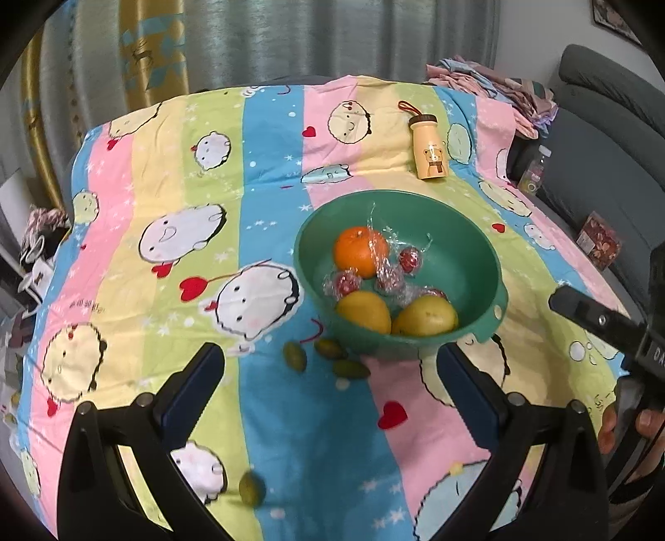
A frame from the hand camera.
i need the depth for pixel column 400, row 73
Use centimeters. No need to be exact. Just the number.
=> 80
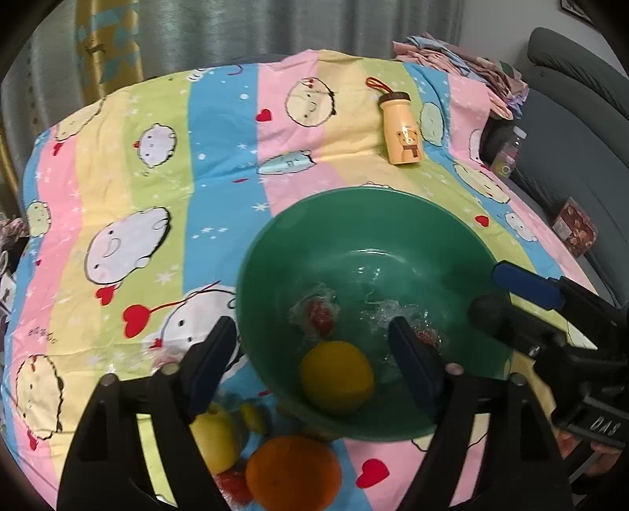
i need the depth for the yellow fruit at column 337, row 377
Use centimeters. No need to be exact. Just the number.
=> 14
